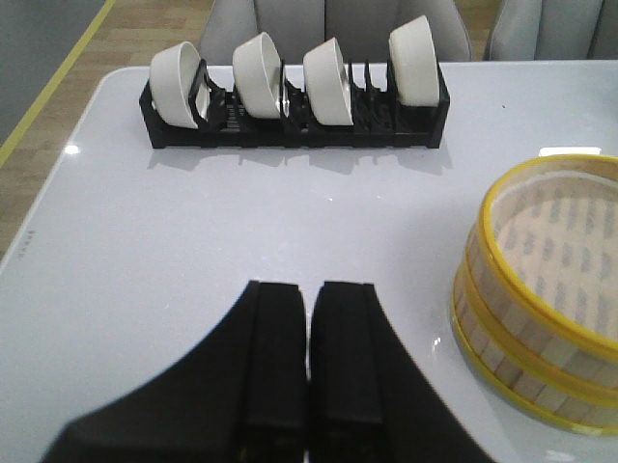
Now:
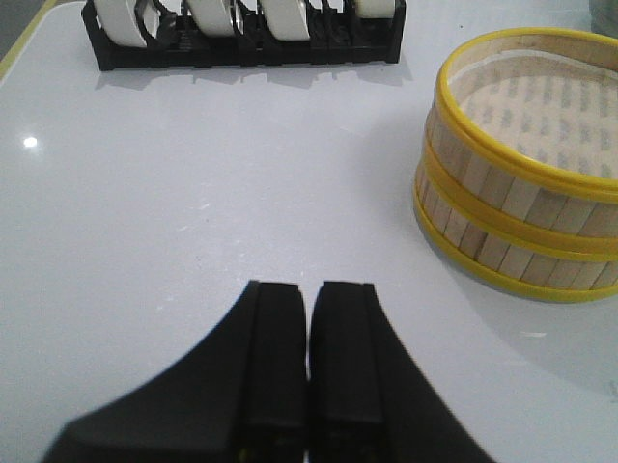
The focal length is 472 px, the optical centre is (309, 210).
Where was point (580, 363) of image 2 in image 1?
out of view
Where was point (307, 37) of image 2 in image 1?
[350, 121]
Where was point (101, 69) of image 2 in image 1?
[154, 147]
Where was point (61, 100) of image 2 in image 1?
[117, 180]
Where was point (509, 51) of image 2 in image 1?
[553, 172]
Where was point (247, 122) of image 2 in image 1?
[290, 211]
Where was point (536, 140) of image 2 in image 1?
[577, 278]
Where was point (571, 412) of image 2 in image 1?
out of view
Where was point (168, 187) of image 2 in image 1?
[214, 282]
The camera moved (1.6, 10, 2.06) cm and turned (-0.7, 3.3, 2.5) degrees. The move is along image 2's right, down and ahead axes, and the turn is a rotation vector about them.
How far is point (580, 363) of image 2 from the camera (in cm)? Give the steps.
Same point in image 1: out of view, so can't triangulate
Depth by eye ≈ 35.7 cm
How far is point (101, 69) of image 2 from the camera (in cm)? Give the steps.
Same point in image 1: (154, 147)
Lens distortion: small
Corrected for the turn = (154, 147) rotated by (0.7, -3.3, -2.5) degrees = (120, 147)
Shift in y = 147 - 69 = 78 px
Pixels from centre = 147 - 210 = -63 px
Depth = (focal length * move down - pixels from centre * move ahead) / shift = (472 * 10 - (-63) * 2.06) / 78 = (4720 - (-129.78)) / 78 = 4849.78 / 78 = 62.2 cm
